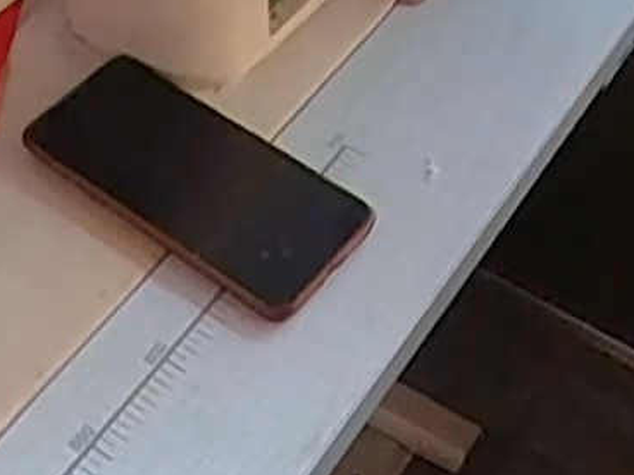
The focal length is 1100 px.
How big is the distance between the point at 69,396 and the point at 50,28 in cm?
22.3

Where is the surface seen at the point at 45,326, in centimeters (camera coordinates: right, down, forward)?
(-11.9, 3.9, 47.7)

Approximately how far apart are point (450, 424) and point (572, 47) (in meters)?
0.61

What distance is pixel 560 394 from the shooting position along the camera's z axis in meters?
1.24

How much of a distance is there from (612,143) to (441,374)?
341 millimetres

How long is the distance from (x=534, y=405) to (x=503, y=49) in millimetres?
705

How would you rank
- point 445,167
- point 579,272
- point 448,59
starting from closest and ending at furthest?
point 445,167
point 448,59
point 579,272

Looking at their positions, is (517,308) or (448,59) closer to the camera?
(448,59)

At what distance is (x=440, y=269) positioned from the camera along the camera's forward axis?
50.5cm

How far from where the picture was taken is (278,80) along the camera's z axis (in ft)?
1.84

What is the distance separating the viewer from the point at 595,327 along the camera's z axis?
4.165ft

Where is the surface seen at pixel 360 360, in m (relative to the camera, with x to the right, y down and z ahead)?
(0.018, 0.053, 0.482)

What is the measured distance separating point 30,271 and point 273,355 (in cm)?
11.9

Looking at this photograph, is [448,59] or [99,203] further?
[448,59]

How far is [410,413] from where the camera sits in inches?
44.89

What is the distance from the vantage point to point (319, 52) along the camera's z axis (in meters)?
0.59

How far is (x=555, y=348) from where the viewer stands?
1.25m

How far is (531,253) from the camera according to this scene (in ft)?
4.17

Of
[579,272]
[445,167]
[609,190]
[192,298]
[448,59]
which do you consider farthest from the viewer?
[579,272]

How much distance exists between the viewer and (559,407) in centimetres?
123.9

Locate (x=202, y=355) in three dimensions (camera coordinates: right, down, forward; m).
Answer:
(-0.049, 0.051, 0.472)

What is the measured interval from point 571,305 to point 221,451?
0.93 m
